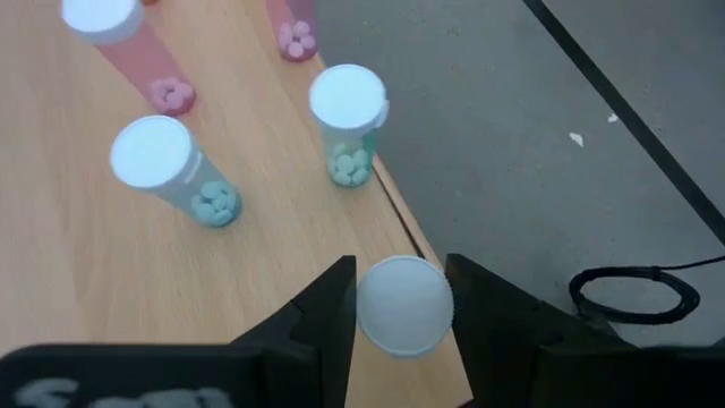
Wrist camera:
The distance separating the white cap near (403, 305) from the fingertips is 1.4 centimeters.
